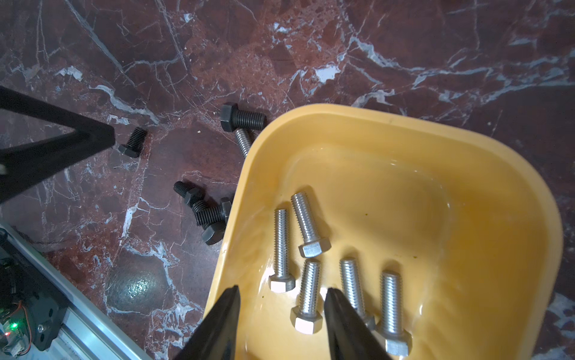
Straight-line range from the fingertips to the black bolt at pixel (234, 118): 14.7 cm.
In the left-right direction, the long bolt at pixel (300, 203) is displaced from the claw by 1.6 cm to the right.
The yellow tray at pixel (428, 200) sits 13.7 cm from the gripper's fingertips.
The gripper's remaining advance to be level with the long bolt at pixel (300, 203) is 8.5 cm.
